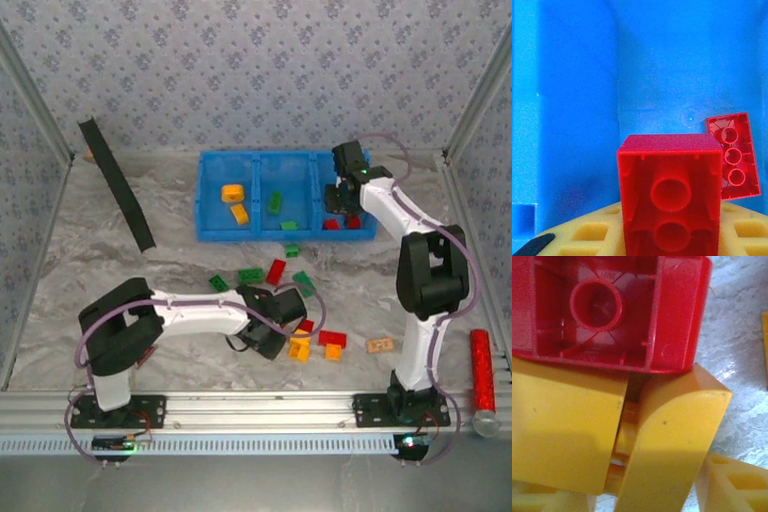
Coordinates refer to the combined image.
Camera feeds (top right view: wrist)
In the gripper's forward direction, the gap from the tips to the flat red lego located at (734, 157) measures 7.0 cm.
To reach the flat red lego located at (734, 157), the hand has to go right.
